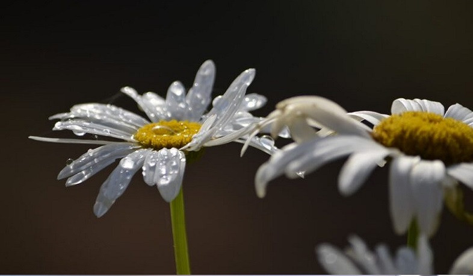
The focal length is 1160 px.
[request] How far does the camera sit from the daisy with yellow center located at (x=159, y=140)?
[reply] Approximately 26.2 cm.
[request] I need to know which is nearer the camera, the green stem located at (x=413, y=235) or the yellow pollen disc located at (x=166, y=134).
[reply] The green stem is in front.
[request] What is the longest measurement of the yellow pollen disc located at (x=166, y=134)?
[reply] I'd say 1.5 cm.
